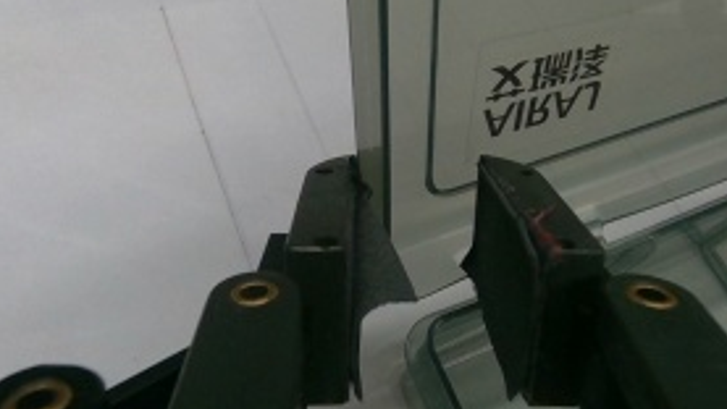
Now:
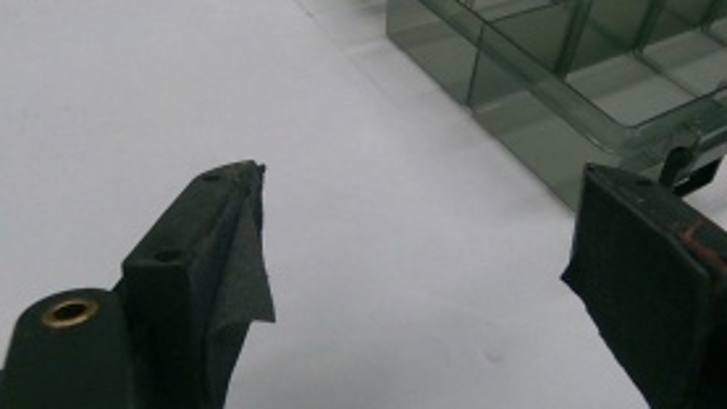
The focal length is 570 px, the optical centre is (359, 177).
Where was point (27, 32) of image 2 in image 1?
out of view
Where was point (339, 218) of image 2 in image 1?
out of view
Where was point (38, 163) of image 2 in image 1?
out of view
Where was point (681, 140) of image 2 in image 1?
moved
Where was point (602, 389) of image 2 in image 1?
out of view
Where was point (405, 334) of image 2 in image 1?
out of view
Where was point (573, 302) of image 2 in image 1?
out of view
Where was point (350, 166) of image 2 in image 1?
out of view
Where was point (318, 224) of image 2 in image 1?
out of view
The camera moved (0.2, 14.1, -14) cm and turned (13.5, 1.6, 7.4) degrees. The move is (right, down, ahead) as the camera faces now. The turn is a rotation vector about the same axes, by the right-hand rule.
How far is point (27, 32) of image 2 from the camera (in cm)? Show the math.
Match in image 1: out of view, so can't triangulate
Depth by eye ~ 24.7 cm
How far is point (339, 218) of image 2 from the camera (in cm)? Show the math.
Match in image 1: out of view, so can't triangulate
Depth by eye ~ 18.3 cm
